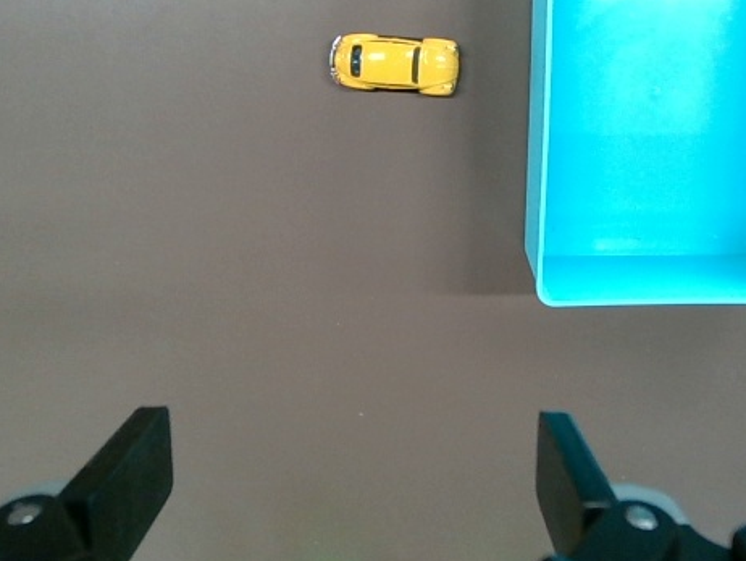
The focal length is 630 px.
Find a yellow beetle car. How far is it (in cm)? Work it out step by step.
Position in the image: (367, 62)
Edge pixels: (329, 60), (458, 67)
Size in the image = √((458 − 329)² + (67 − 60)²) = 129 px
Physical size ≈ 11.5 cm
Depth = focal length × physical size ÷ size in the image = 630 × 11.5 ÷ 129 = 56.2 cm
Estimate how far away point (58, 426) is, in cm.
63.5
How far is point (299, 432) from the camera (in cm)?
63.1
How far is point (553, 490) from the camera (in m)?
0.131
